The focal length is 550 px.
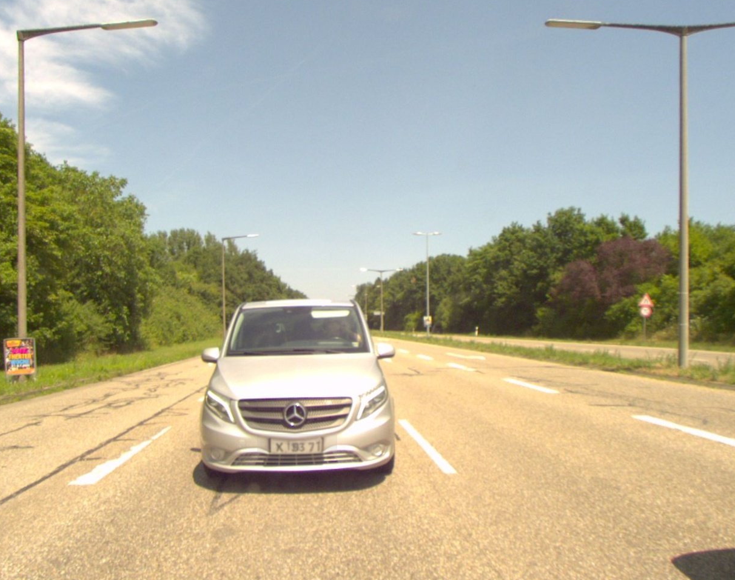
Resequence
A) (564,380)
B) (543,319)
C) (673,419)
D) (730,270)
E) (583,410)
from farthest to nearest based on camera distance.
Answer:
(543,319), (730,270), (564,380), (583,410), (673,419)

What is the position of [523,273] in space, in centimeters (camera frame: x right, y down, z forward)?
(1587, -156, 5984)

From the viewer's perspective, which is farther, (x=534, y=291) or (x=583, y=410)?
(x=534, y=291)

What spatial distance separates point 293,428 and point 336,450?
0.49 meters

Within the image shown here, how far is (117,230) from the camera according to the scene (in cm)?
3013

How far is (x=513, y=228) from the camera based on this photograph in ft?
225

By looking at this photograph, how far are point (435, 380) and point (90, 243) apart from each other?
861 inches

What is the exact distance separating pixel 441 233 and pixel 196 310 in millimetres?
27472

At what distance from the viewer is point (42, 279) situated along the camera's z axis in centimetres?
1844

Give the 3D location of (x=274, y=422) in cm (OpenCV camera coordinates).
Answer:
(-83, 116, 469)

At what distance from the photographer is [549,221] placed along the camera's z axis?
59.5 metres

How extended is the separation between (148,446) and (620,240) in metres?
45.6

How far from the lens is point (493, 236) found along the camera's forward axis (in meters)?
72.5

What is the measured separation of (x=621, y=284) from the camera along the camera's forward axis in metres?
44.2

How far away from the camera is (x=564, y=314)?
53.4 m

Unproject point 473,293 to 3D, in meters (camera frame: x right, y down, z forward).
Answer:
(14.00, 0.68, 77.07)

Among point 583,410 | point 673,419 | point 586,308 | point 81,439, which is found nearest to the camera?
point 81,439

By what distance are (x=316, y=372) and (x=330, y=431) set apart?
2.59 ft

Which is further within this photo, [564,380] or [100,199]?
[100,199]

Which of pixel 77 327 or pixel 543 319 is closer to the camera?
pixel 77 327

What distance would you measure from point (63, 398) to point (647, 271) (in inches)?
1771

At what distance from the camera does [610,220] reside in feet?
162

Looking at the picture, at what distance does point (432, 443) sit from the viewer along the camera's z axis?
24.3ft
